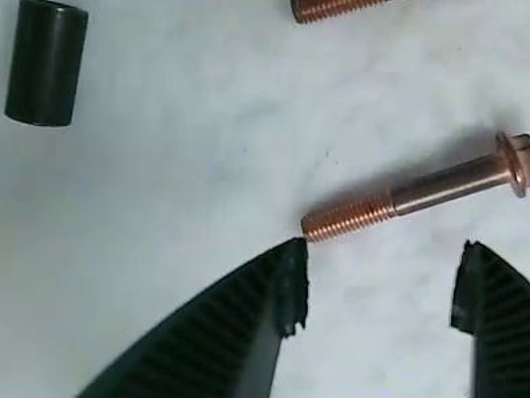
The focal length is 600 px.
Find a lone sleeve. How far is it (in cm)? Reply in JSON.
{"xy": [47, 59], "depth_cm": 16.4}
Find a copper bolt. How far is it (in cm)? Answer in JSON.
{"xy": [422, 188], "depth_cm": 17.8}
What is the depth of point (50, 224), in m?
0.188
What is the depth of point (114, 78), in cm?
17.8
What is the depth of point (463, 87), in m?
0.180
